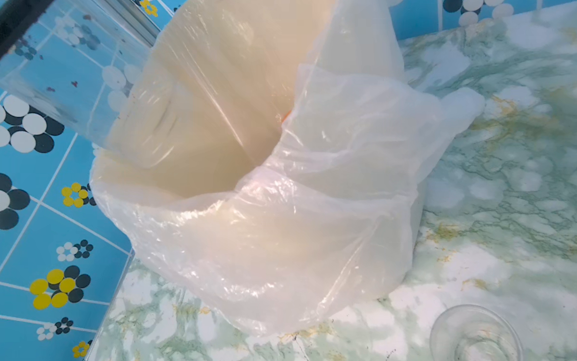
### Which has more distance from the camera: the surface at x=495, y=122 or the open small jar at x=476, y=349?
Probably the surface at x=495, y=122.

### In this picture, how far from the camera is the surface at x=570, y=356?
The camera is 25.5 centimetres from the surface at x=570, y=356.

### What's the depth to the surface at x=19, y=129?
I'd say 57.7 centimetres.

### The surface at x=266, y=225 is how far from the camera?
Its depth is about 15.2 centimetres.

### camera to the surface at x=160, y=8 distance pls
The depth is 69.4 centimetres.

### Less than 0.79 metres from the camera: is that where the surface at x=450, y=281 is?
yep

